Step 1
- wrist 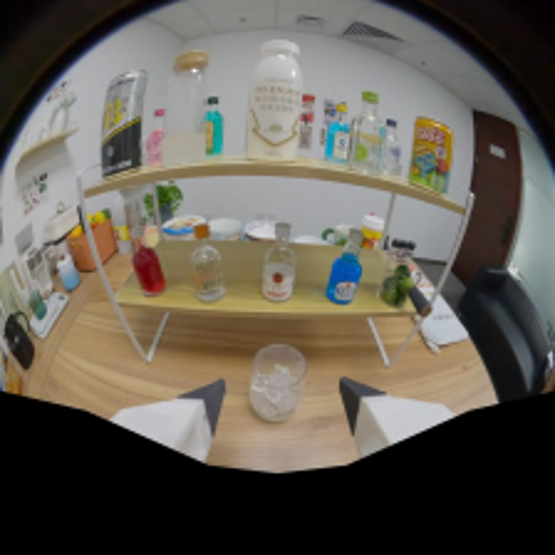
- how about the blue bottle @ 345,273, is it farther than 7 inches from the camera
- Yes.
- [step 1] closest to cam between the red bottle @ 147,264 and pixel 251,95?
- Pixel 251,95.
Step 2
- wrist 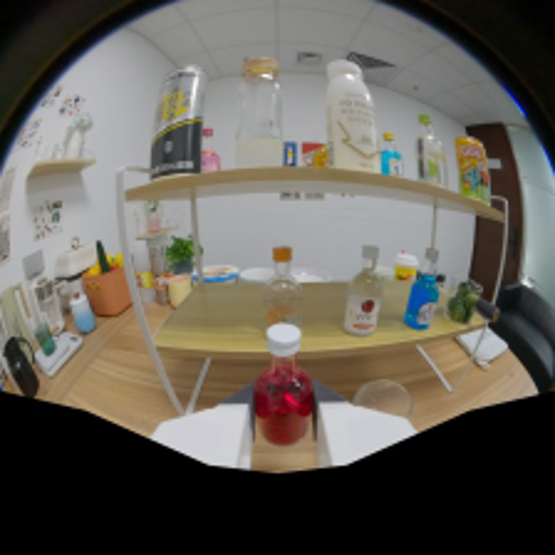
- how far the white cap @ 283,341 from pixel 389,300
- 10.9 inches.
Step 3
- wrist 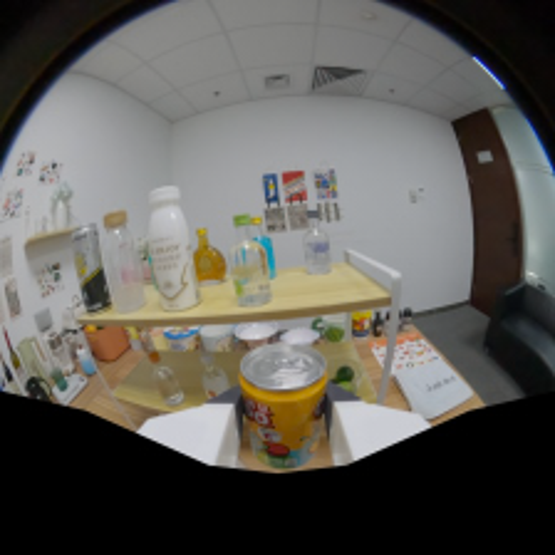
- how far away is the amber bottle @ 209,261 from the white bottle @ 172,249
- 4.6 inches.
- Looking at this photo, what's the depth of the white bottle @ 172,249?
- 8.6 inches.
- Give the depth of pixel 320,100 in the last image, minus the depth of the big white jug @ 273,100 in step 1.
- 58.5 inches.
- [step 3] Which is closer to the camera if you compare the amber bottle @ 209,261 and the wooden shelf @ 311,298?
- The wooden shelf.
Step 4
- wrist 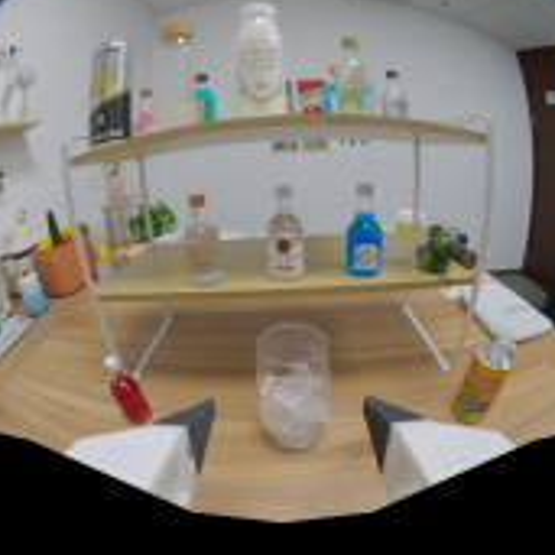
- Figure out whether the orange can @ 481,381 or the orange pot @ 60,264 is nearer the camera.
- The orange can.
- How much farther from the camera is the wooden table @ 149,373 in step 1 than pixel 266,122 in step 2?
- 6.8 inches.
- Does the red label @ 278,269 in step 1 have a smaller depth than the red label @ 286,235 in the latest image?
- Yes.
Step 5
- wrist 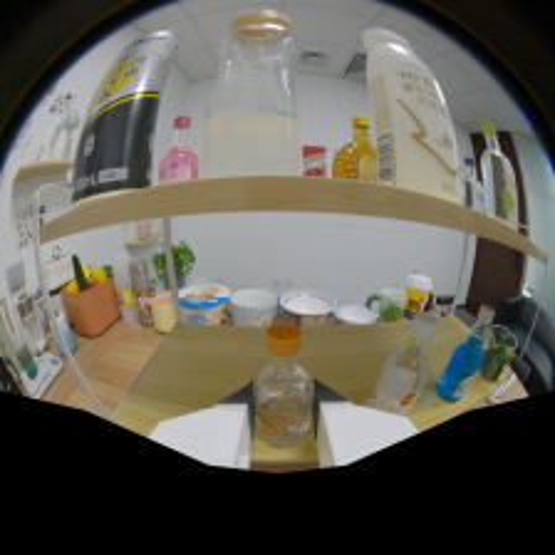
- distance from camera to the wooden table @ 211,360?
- 8.8 inches.
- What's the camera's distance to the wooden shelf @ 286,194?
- 2.4 inches.
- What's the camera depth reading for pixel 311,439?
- 5.1 inches.
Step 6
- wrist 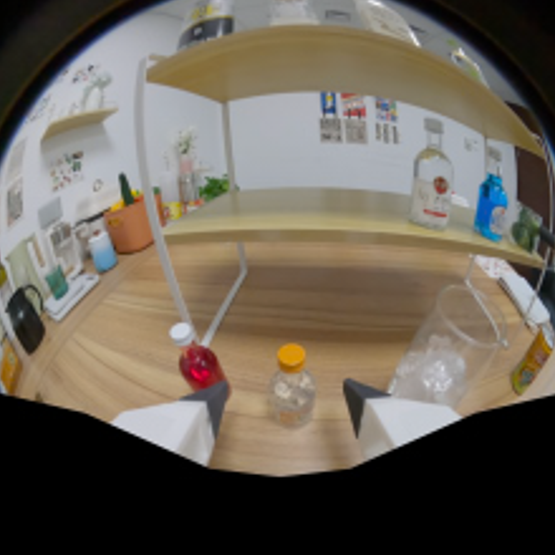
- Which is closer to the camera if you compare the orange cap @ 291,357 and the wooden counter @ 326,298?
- The orange cap.
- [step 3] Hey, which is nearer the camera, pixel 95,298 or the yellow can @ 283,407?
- The yellow can @ 283,407.
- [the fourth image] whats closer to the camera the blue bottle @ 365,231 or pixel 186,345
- The blue bottle @ 365,231.
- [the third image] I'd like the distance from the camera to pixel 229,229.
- 79.6 inches.
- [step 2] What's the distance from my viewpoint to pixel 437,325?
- 8.9 inches.
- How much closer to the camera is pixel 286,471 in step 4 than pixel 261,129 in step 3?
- 59.5 inches.
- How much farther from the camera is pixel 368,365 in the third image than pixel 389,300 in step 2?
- 9.8 inches.
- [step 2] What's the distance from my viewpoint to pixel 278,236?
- 79.3 inches.
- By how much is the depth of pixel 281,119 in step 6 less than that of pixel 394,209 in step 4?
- 20.1 inches.
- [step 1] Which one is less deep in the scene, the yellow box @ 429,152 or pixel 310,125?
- The yellow box @ 429,152.
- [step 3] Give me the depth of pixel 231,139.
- 70.6 inches.
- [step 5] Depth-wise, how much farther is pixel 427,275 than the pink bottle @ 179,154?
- 73.4 inches.
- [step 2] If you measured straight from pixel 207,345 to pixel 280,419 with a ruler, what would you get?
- 5.6 inches.
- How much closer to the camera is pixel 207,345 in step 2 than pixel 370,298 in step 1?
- 3.1 inches.
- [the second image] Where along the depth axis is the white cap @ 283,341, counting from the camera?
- 3.6 inches.
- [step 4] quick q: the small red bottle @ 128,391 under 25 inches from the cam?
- Yes.
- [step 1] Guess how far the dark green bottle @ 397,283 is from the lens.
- 10.5 inches.
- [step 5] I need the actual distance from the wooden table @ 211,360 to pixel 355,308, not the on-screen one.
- 19.2 inches.
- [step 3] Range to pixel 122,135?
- 40.1 inches.
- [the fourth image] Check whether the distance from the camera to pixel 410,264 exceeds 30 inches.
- No.
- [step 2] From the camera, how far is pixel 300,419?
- 4.0 inches.
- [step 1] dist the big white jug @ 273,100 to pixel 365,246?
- 25.4 inches.
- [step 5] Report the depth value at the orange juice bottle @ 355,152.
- 6.7 inches.
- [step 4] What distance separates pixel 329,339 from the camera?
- 18.3 inches.
